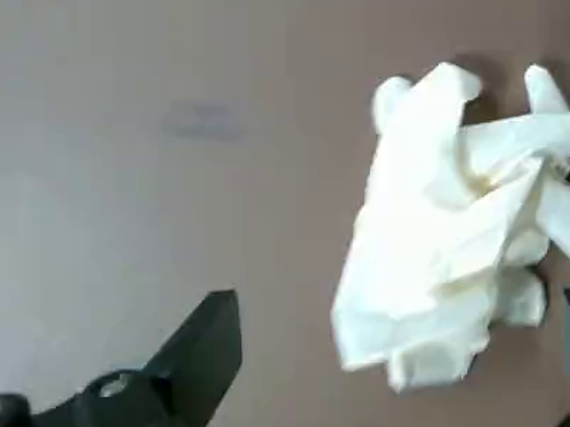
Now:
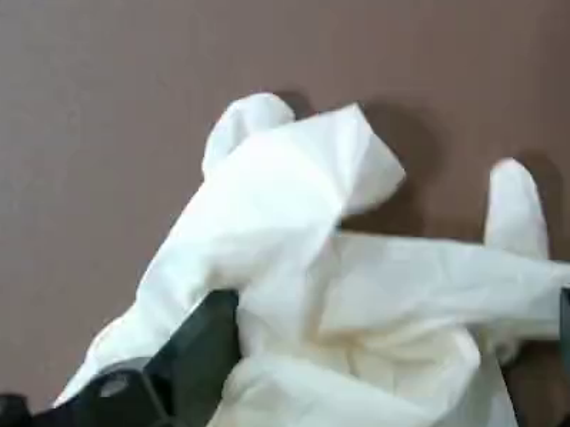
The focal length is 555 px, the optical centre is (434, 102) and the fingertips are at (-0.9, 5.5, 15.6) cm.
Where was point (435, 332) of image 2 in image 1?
[519, 163]
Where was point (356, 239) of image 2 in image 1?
[470, 128]
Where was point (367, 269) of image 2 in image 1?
[479, 141]
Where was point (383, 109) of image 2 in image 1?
[466, 58]
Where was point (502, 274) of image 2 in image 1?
[546, 125]
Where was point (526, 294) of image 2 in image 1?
[562, 129]
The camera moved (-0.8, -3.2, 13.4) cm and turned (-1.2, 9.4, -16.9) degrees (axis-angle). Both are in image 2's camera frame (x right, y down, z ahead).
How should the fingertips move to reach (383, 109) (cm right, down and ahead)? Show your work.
Match in image 1: (466, 58)
Lens distortion: small
Corrected for the turn = (466, 58) rotated by (1.2, -9.4, 16.9) degrees = (389, 44)
Shift in y = 44 - 109 = -65 px
Pixels from centre = 44 - 102 = -58 px
Depth = (focal length × move down - pixels from centre × move ahead) / shift = (555 × (-3.2) - (-58) × 13.4) / (-65) = (-1776 - (-777.2)) / (-65) = -998.8 / (-65) = 15.4 cm
Right of the camera = (x - centre x) × depth / focal length = (383 - 434) × 15.4 / 555 = -1.4 cm
Down from the camera = (y - centre y) × depth / focal length = (109 - 102) × 15.4 / 555 = 0.2 cm
Offset = (right, down, depth) - fingertips = (-1.4, 0.2, 15.4) - (-0.9, 5.5, 15.6) = (-0.5, -5.3, -0.2) cm
Between the fingers? no
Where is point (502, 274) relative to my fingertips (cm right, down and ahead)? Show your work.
Match in image 1: (546, 125)
Lens distortion: small
Corrected for the turn = (546, 125) rotated by (1.2, -9.4, 16.9) degrees = (445, 131)
Shift in y = 131 - 274 = -143 px
Pixels from centre = 131 - 102 = 29 px
Depth = (focal length × move down - pixels from centre × move ahead) / shift = (555 × (-3.2) - 29 × 13.4) / (-143) = (-1776 - 388.6) / (-143) = -2164.6 / (-143) = 15.1 cm
Right of the camera = (x - centre x) × depth / focal length = (502 - 434) × 15.1 / 555 = 1.9 cm
Down from the camera = (y - centre y) × depth / focal length = (274 - 102) × 15.1 / 555 = 4.7 cm
Offset = (right, down, depth) - fingertips = (1.9, 4.7, 15.1) - (-0.9, 5.5, 15.6) = (2.8, -0.8, -0.5) cm
Between the fingers? maybe
